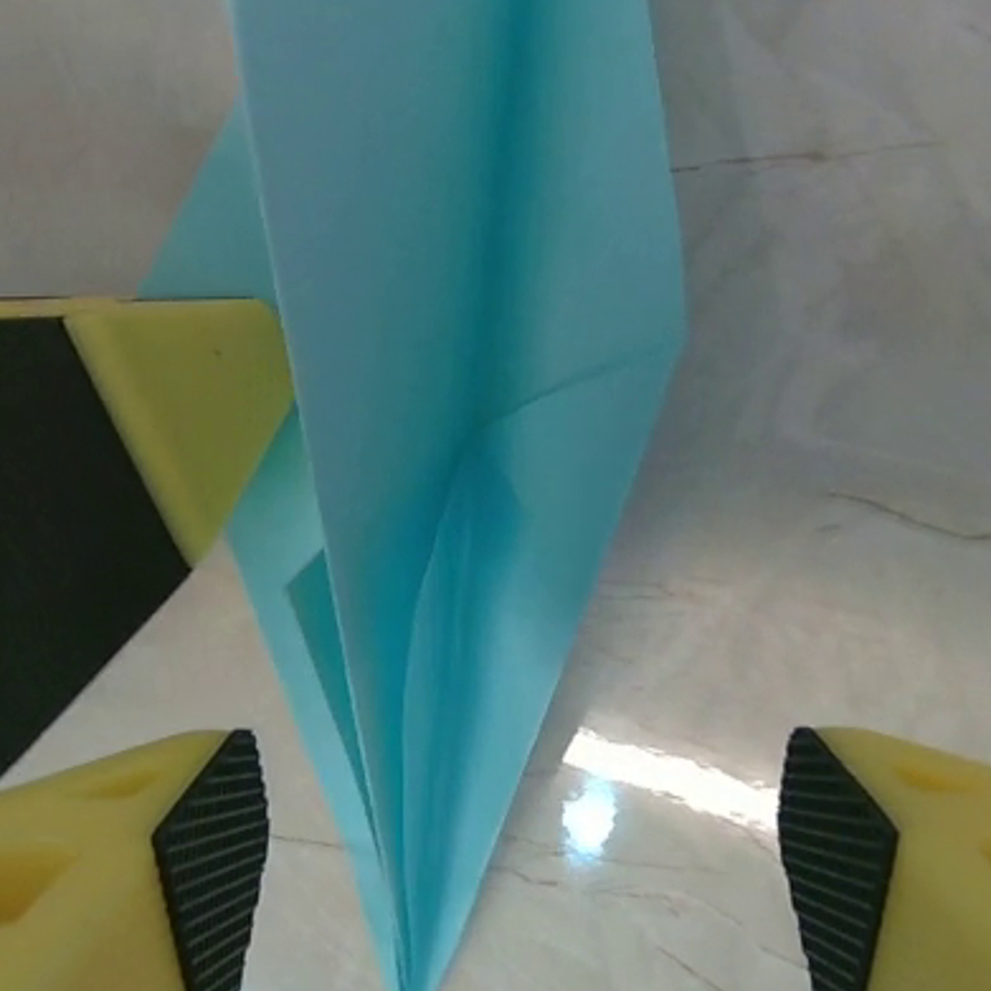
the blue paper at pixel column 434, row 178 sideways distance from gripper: 1.1 centimetres left
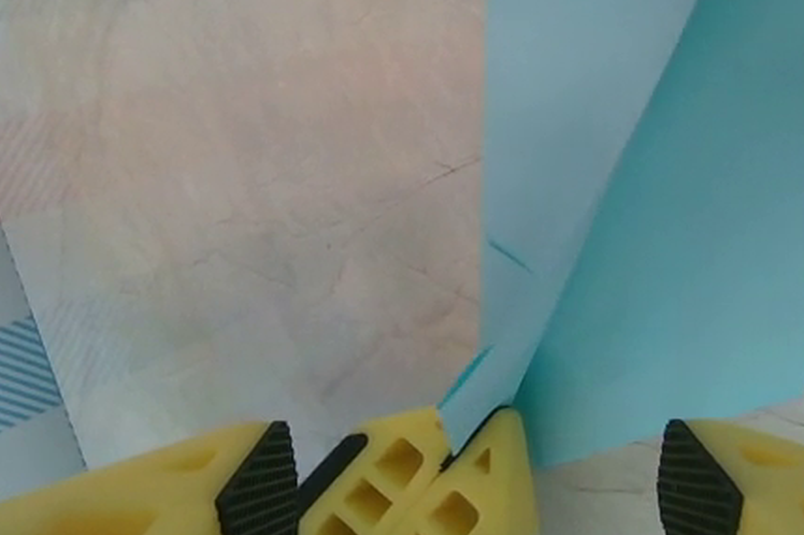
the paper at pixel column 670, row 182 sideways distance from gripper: 4.4 centimetres right
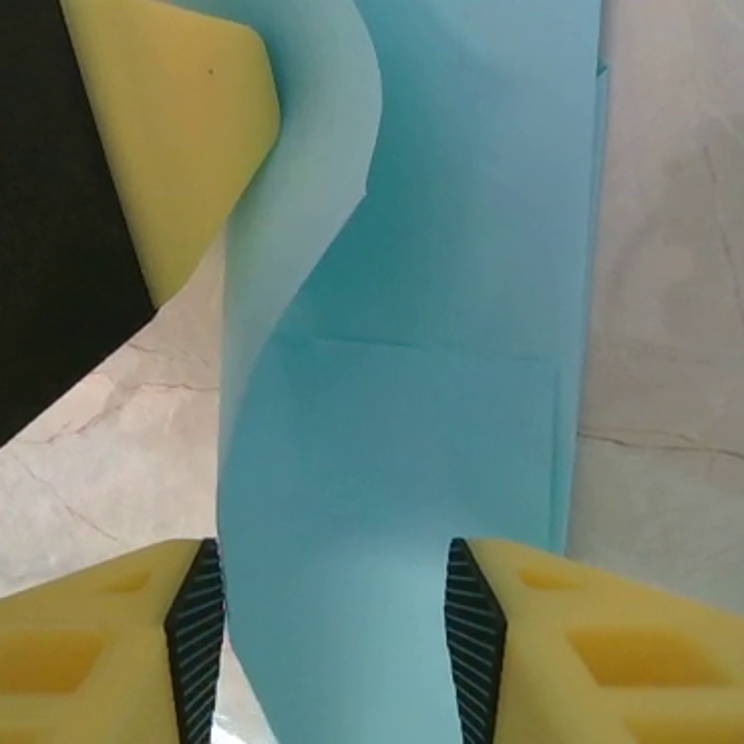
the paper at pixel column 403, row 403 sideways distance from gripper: 1.1 centimetres right
